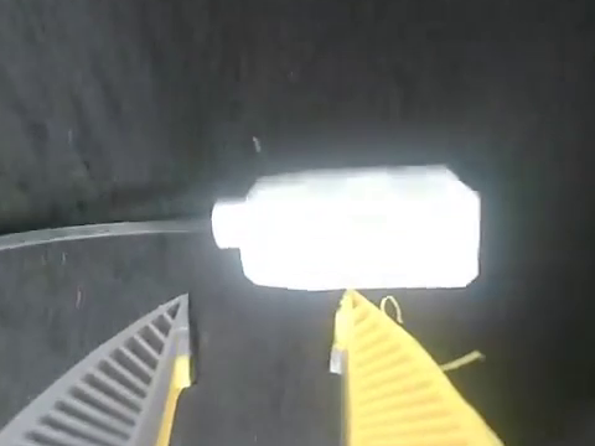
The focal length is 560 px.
Depth estimate for the spot at (436, 299), please.
Answer:
15.6 cm
depth from camera for the white block at (350, 228)
Answer:
12.3 cm
Which lies at the greater depth: the spot at (220, 186) or the spot at (179, 325)?
Answer:
the spot at (220, 186)
